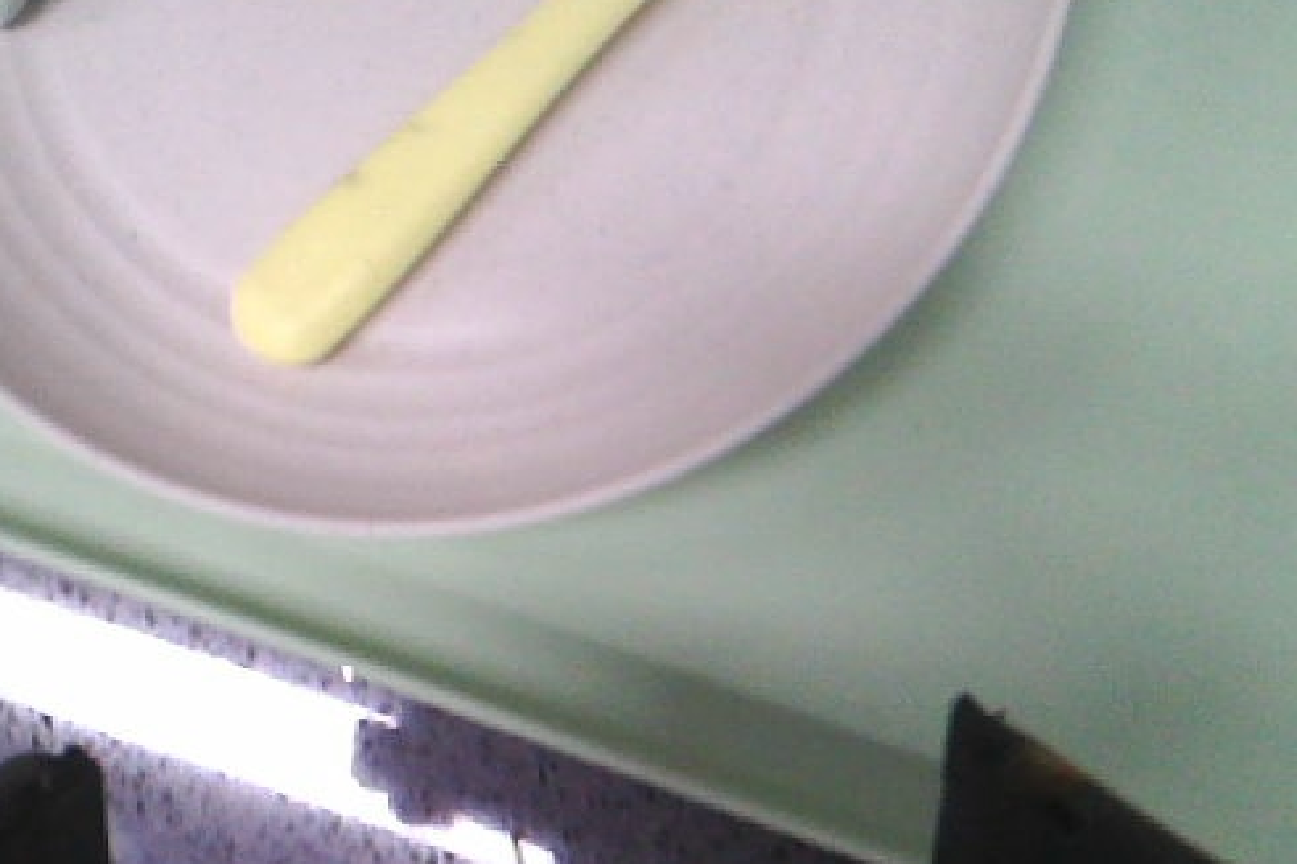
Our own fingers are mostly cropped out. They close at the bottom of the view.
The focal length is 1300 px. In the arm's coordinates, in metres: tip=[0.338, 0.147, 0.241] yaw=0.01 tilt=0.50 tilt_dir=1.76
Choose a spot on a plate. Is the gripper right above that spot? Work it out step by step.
Plate: pixel (788, 144)
Going straight down, the gripper lands at: (584, 745)
Error right in the image ≈ 0.041 m
Error up in the image ≈ 0.109 m
Image right, in the arm's axes = (cos(yaw), sin(yaw)) = (cos(0.01), sin(0.01)) = (1.000, 0.010)
Image up, in the arm's axes = (-sin(yaw), cos(yaw)) = (-0.010, 1.000)
Move = error right × image right + error up × image up = 0.041 × (1.000, 0.010) + 0.109 × (-0.010, 1.000) = (0.040, 0.109) m
Goal = tip + move = (0.338, 0.147) + (0.040, 0.109) = (0.378, 0.256) m
Distance to move = √(0.040² + 0.109²) = 0.116 m
Lined up (within 0.02 m)? 0.116 ≥ 0.02, so no
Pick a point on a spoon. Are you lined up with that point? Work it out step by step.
Spoon: pixel (334, 262)
Going straight down, the gripper lands at: (584, 745)
Error right in the image ≈ -0.042 m
Error up in the image ≈ 0.088 m
Image right, in the arm's axes = (cos(yaw), sin(yaw)) = (cos(0.01), sin(0.01)) = (1.000, 0.010)
Image up, in the arm's axes = (-sin(yaw), cos(yaw)) = (-0.010, 1.000)
Move = error right × image right + error up × image up = -0.042 × (1.000, 0.010) + 0.088 × (-0.010, 1.000) = (-0.043, 0.088) m
Goal = tip + move = (0.338, 0.147) + (-0.043, 0.088) = (0.295, 0.235) m
Distance to move = √((-0.043)² + 0.088²) = 0.098 m
Lined up (within 0.02 m)? 0.098 ≥ 0.02, so no
